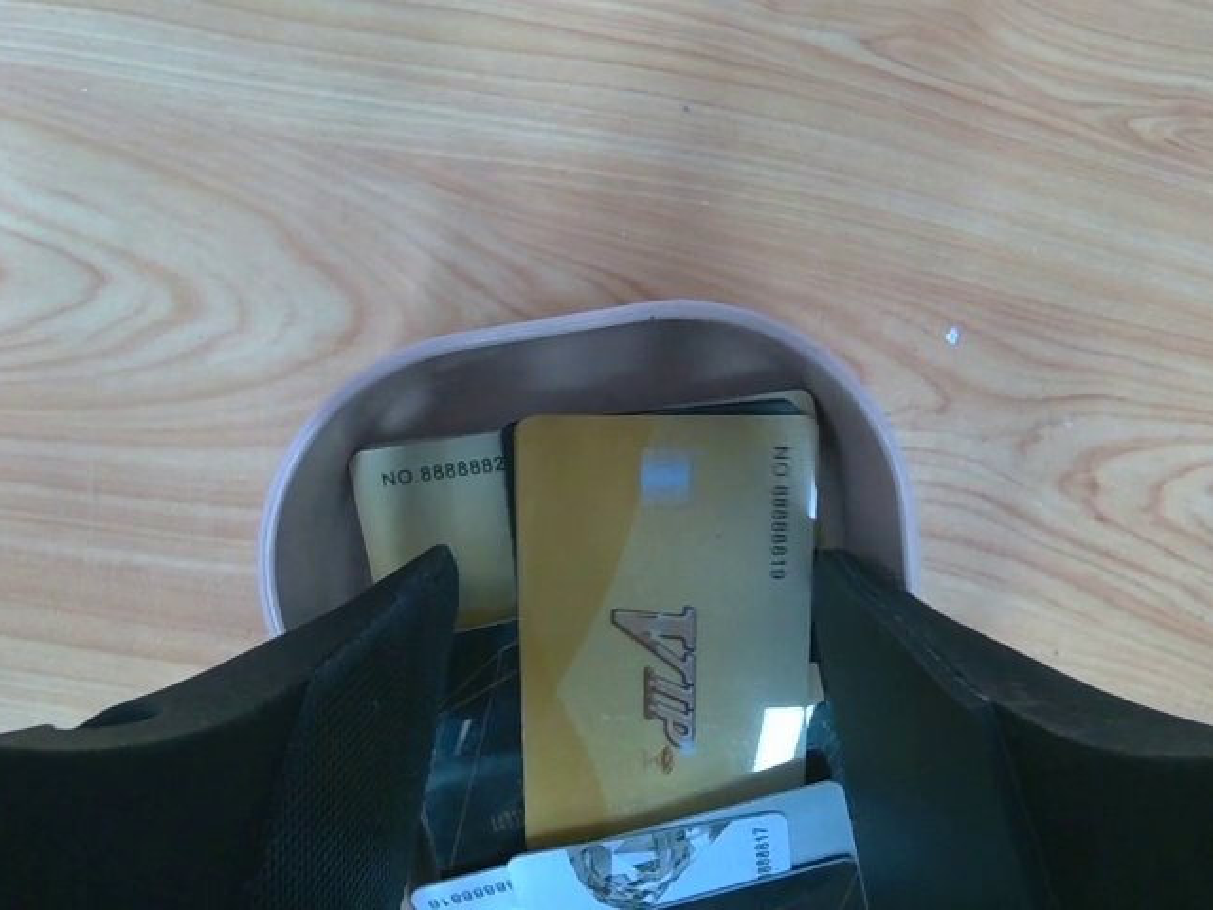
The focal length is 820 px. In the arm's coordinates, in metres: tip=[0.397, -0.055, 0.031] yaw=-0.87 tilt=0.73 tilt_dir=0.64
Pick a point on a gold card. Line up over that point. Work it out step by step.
Gold card: at (664, 501)
Spot straight below the gripper: (643, 565)
Error right in the picture: about 0.002 m
Error up in the picture: about 0.014 m
Picture right, in the arm's axes = (cos(yaw), sin(yaw)) = (cos(-0.87), sin(-0.87)) = (0.645, -0.764)
Picture up, in the arm's axes = (-sin(yaw), cos(yaw)) = (0.764, 0.645)
Move = error right * picture right + error up * picture up = 0.002 * (0.645, -0.764) + 0.014 * (0.764, 0.645) = (0.012, 0.008) m
New position = tip + move = (0.397, -0.055) + (0.012, 0.008) = (0.409, -0.047) m
Distance to move = sqrt(0.012^2 + 0.008^2) = 0.014 m
Lined up before the move (within 0.02 m)? 0.014 < 0.02, so yes
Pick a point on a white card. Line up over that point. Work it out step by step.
White card: at (658, 867)
Spot straight below the gripper: (643, 565)
Error right in the picture: about 0.003 m
Error up in the picture: about -0.056 m
Picture right, in the arm's axes = (cos(yaw), sin(yaw)) = (cos(-0.87), sin(-0.87)) = (0.645, -0.764)
Picture up, in the arm's axes = (-sin(yaw), cos(yaw)) = (0.764, 0.645)
Move = error right * picture right + error up * picture up = 0.003 * (0.645, -0.764) + (-0.056) * (0.764, 0.645) = (-0.041, -0.038) m
New position = tip + move = (0.397, -0.055) + (-0.041, -0.038) = (0.356, -0.093) m
Distance to move = sqrt((-0.041)^2 + (-0.038)^2) = 0.056 m
Lined up before the move (within 0.02 m)? 0.056 >= 0.02, so no
